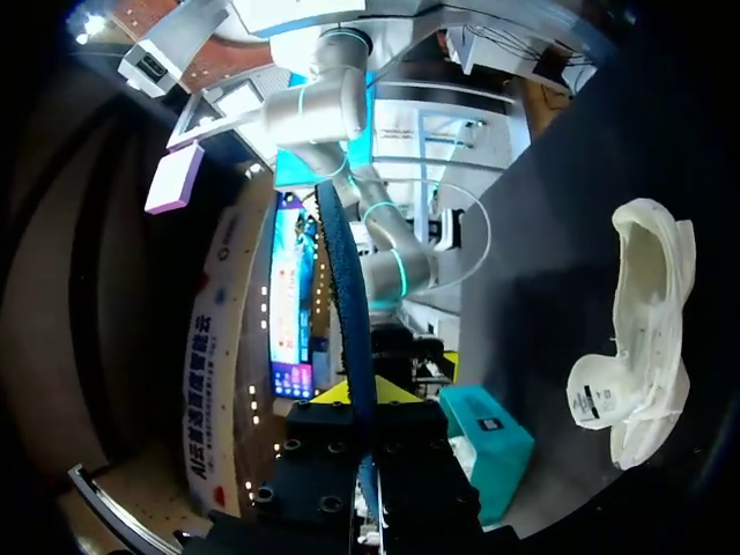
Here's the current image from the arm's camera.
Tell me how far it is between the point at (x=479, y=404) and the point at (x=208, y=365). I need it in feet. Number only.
17.4

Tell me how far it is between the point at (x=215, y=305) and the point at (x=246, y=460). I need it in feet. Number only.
13.0

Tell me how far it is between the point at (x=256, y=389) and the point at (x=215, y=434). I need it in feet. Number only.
5.5

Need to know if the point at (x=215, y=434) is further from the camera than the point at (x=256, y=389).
no

